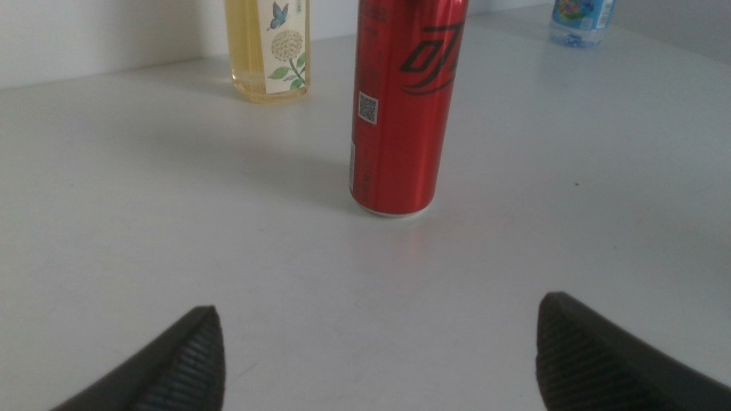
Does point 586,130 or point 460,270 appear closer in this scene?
point 460,270

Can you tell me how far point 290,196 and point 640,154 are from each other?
27.9cm

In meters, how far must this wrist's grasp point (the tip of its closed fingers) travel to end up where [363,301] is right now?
0.142

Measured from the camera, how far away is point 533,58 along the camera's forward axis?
582 millimetres

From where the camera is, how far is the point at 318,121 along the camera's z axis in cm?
42.4

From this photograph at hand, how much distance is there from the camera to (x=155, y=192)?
1.062 feet

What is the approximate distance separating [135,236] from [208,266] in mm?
49

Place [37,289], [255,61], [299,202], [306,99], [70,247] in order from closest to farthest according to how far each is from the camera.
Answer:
[37,289] < [70,247] < [299,202] < [255,61] < [306,99]

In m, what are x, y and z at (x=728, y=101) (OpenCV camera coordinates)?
(0.364, -0.105, 0.520)

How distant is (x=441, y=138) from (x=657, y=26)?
2.162 feet

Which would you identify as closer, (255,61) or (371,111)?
(371,111)

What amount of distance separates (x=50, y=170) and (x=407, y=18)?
0.248 m

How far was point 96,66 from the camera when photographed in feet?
1.556

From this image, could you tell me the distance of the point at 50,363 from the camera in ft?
0.712

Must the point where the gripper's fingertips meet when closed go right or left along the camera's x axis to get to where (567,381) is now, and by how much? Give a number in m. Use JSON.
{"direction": "right", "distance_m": 0.036}

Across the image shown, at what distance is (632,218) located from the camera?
13.34 inches

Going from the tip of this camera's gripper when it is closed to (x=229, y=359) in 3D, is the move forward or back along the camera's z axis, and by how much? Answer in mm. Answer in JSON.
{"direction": "forward", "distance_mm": 107}

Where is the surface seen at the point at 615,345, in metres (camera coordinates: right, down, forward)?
(0.043, 0.024, 0.090)

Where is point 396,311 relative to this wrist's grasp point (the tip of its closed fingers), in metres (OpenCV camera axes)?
(0.012, 0.021, 0.138)

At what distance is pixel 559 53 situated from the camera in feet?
1.977

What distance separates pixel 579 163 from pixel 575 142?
0.120 feet

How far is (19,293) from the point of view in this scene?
0.812 feet

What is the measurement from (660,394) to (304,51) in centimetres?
41.2

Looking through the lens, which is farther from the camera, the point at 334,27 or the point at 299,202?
the point at 334,27

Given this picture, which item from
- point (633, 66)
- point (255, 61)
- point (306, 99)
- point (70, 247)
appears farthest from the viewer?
point (633, 66)

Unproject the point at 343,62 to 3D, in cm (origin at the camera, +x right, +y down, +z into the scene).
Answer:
(-2.3, -14.8, 53.6)

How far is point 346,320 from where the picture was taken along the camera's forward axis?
250 millimetres
